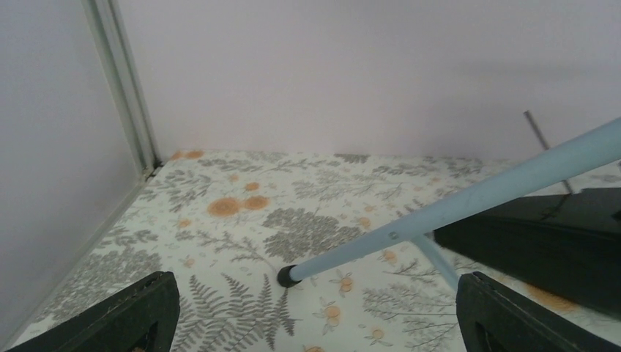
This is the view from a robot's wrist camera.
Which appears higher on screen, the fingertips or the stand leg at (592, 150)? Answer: The stand leg at (592, 150).
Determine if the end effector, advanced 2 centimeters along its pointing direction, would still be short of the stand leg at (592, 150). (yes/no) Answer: Yes.
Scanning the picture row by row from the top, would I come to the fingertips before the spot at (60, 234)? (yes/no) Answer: No.
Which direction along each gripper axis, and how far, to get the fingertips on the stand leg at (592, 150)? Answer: Right 3.8 inches / up 1.3 inches / forward 1.4 inches.
